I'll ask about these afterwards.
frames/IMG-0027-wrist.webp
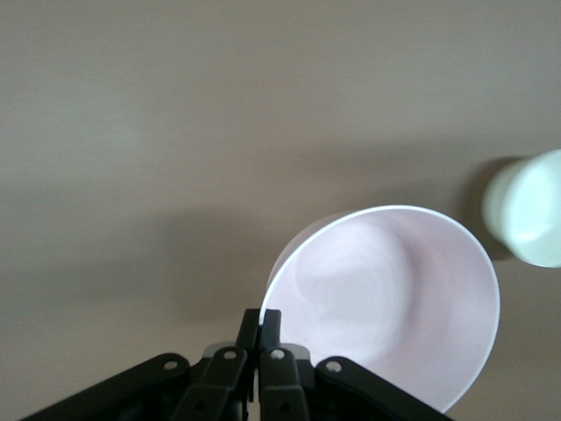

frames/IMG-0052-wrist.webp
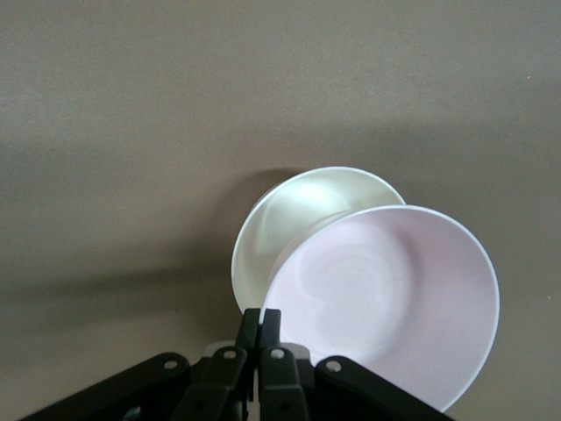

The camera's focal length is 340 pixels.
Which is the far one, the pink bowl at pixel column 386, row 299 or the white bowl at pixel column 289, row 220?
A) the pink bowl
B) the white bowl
B
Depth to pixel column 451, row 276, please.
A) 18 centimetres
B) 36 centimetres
A
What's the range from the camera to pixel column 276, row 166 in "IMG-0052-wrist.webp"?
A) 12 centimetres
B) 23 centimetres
B
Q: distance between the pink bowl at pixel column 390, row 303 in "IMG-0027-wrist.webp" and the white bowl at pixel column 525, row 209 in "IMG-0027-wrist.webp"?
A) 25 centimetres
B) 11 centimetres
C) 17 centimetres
A
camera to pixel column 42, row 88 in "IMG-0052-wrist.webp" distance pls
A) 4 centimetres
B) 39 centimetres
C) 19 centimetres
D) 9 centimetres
C
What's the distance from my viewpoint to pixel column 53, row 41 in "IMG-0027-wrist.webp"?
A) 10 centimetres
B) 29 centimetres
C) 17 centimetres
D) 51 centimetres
B
